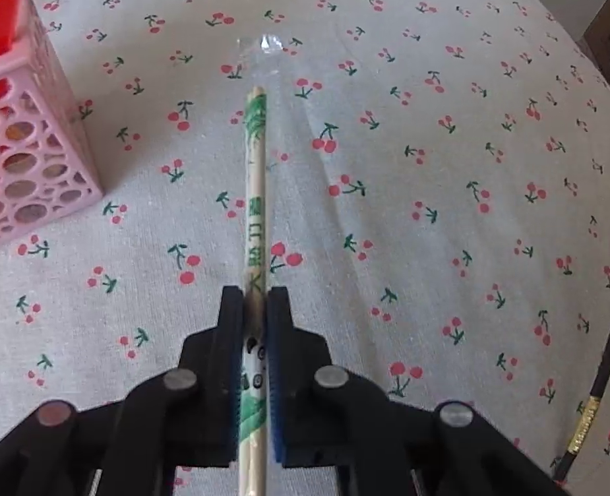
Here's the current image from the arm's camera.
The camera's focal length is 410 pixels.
Question: whether the point at (20, 299) is farther from the viewer than the point at (469, 239)
Return a boolean.
Answer: False

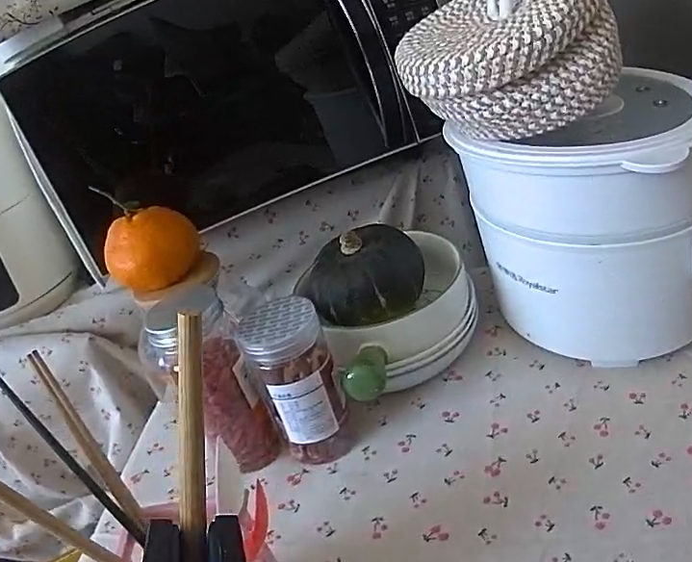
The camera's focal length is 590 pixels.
Question: whether the point at (52, 135) is farther from the viewer than the point at (505, 521)
Return a boolean.
Answer: True

